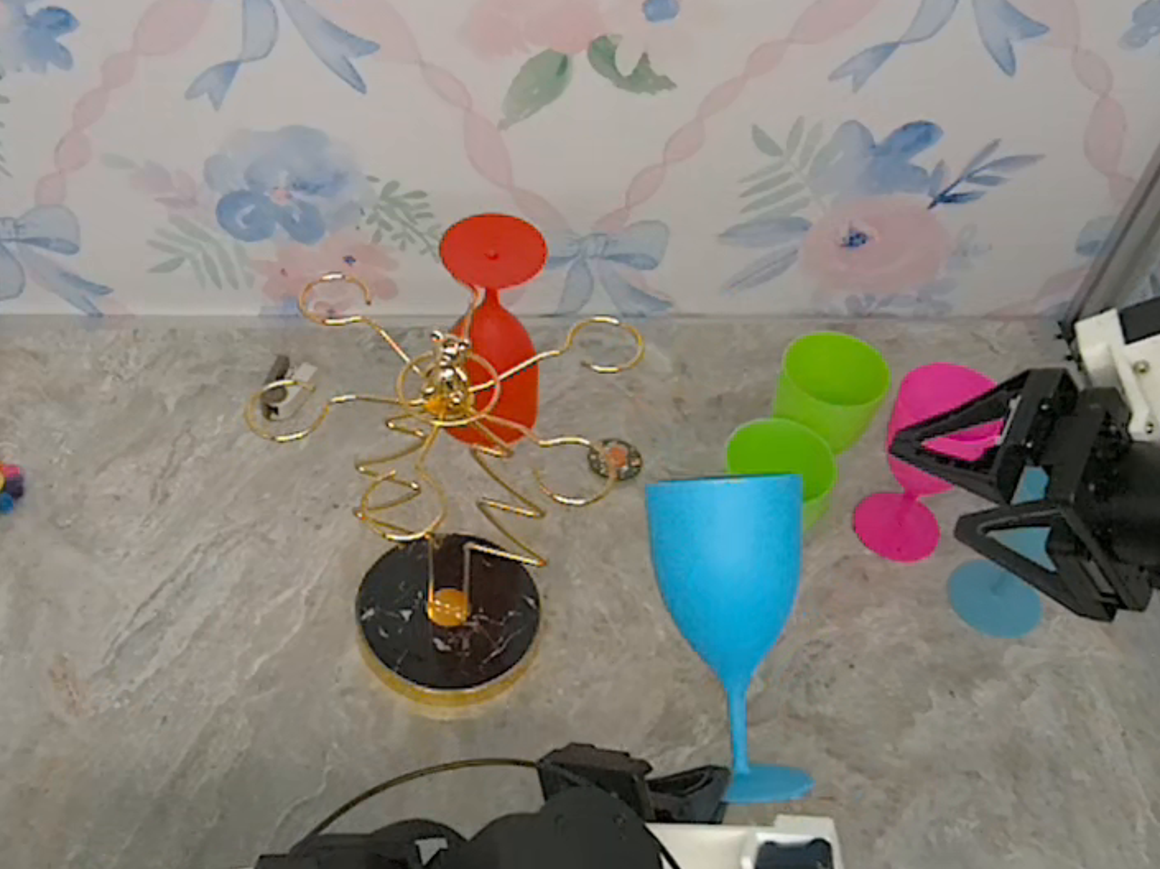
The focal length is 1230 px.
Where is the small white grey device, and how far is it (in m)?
(285, 376), 1.167 m
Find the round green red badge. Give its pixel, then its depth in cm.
(619, 463), 112.2 cm
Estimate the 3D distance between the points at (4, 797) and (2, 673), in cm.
10.7
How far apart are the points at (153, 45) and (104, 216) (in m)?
0.20
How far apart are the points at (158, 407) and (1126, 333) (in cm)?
82.6
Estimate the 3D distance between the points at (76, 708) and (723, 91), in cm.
75.1
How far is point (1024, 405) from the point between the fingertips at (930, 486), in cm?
9.4
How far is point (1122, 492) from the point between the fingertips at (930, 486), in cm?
11.1
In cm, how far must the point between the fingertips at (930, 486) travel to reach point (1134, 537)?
11.6
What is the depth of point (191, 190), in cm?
114.6
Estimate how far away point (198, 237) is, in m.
1.20
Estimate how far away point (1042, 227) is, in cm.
118.7
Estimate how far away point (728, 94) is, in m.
1.08
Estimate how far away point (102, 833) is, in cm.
91.3
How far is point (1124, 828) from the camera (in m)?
0.91
